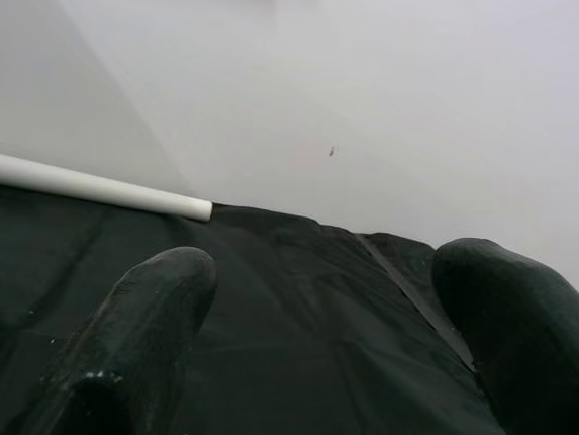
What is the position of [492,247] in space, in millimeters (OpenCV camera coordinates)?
(44, 6, 89)

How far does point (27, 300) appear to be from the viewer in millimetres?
285

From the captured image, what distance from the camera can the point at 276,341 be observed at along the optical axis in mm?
329

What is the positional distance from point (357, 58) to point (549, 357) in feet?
1.714

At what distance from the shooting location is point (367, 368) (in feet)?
1.081

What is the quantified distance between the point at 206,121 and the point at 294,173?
0.442ft

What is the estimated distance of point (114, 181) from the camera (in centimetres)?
47.6

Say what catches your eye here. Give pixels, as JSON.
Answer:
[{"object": "pale wall", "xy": [392, 99]}]

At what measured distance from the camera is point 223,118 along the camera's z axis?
0.519 metres

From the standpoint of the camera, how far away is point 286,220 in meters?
0.575

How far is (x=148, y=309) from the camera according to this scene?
6.6 cm

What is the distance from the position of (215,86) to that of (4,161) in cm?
24.4

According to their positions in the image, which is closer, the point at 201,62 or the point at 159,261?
the point at 159,261

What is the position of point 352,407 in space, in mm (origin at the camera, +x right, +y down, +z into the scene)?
(43, 131, 282)

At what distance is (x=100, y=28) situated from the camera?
0.455 metres

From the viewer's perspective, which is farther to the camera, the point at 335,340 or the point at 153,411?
the point at 335,340

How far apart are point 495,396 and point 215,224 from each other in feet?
1.491

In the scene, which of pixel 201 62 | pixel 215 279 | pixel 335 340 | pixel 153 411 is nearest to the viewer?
pixel 153 411
